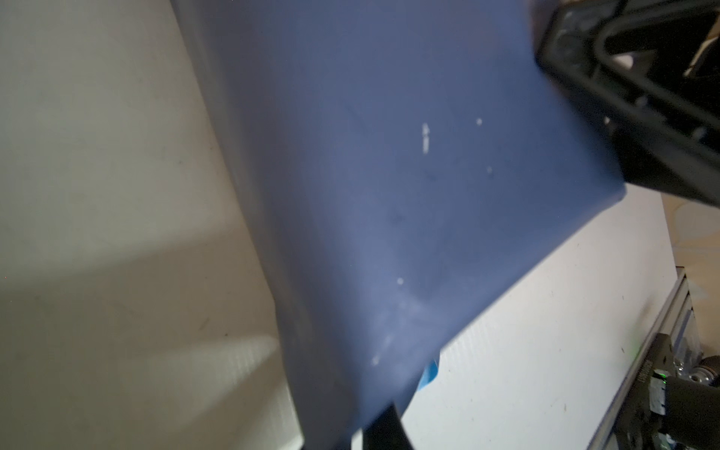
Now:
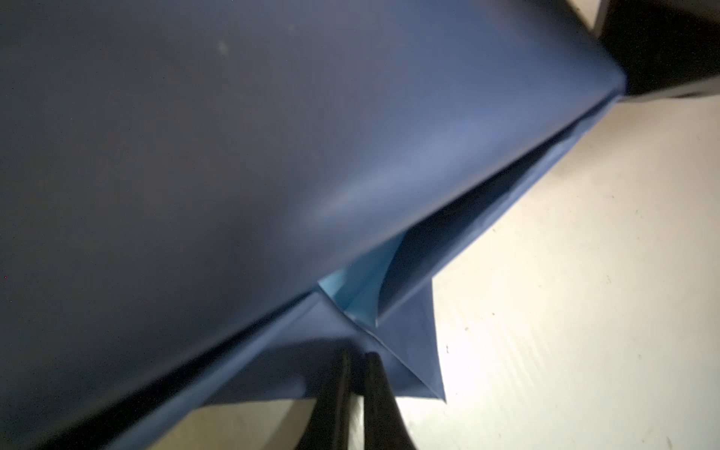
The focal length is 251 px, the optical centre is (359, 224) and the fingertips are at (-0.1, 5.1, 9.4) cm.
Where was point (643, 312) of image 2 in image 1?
[568, 319]
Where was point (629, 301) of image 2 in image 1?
[561, 310]
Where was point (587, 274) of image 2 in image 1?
[540, 289]
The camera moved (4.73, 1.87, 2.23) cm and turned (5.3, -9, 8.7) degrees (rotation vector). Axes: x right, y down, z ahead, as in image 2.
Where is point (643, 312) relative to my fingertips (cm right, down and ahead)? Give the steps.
In image 1: (568, 319)
Lens distortion: small
Without the rotation = (568, 319) rotated by (-5.3, 9, -8.7) degrees = (674, 322)
Disparity in x = 674 - 643 = 31 px
Pixels from centre = 674 - 359 = 315 px
Depth = (focal length · move right - pixels from centre · move ahead) / disparity = (251 · 4.73 - 315 · 2.23) / 31 = (1187.23 - 702.45) / 31 = 484.78 / 31 = 15.6 cm
Right of the camera ≈ 17.8 cm
Down from the camera ≈ 5.2 cm
Offset = (right, down, depth) - fingertips = (17.8, 5.2, 15.6) - (-0.1, 5.1, 9.4) = (17.9, 0.1, 6.2) cm
Would the fingertips close on that exact spot? no
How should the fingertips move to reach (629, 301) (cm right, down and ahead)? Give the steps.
In image 1: (561, 310)
Lens distortion: small
Without the rotation = (561, 310) rotated by (-5.3, 9, -8.7) degrees = (661, 312)
Disparity in x = 661 - 629 = 32 px
Pixels from centre = 661 - 359 = 302 px
Depth = (focal length · move right - pixels from centre · move ahead) / disparity = (251 · 4.73 - 302 · 2.23) / 32 = (1187.23 - 673.46) / 32 = 513.77 / 32 = 16.1 cm
Right of the camera ≈ 17.5 cm
Down from the camera ≈ 4.6 cm
Offset = (right, down, depth) - fingertips = (17.5, 4.6, 16.1) - (-0.1, 5.1, 9.4) = (17.6, -0.5, 6.7) cm
Would the fingertips close on that exact spot? no
